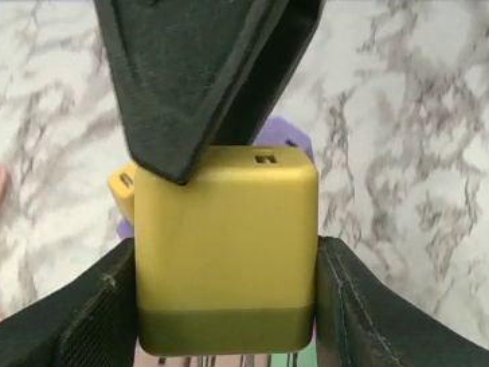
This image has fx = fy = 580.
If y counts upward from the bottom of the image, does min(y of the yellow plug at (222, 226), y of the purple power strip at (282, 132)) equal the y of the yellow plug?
Yes.
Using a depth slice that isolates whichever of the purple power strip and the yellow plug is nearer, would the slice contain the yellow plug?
Yes.
